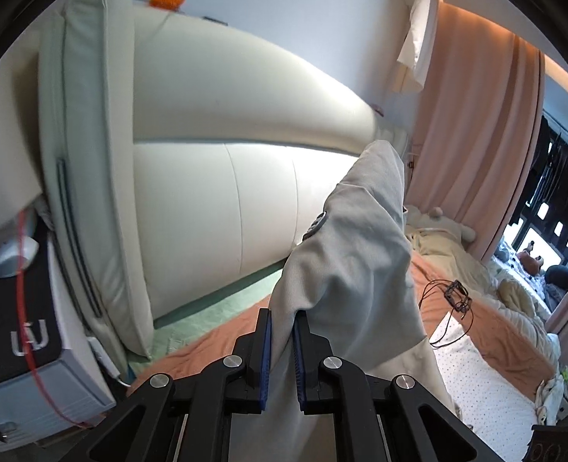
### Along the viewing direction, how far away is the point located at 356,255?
about 11.9 cm

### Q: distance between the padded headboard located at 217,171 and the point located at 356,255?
about 43.8 cm

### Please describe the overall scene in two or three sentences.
The scene is a bedroom in which a dark gripper holds a light grey cloth over a bed with peach and white bedding. A white padded headboard stands behind the bed, and a black cable lies on the bedding. Pinkish curtains hang on the right, near a bright area with dark items hanging.

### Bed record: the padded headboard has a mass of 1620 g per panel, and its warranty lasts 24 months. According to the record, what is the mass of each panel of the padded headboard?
1620 g

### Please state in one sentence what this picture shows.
The picture shows a black gripper holding up a pale, crumpled piece of fabric in a bedroom, with a bed and a white padded headboard behind it.

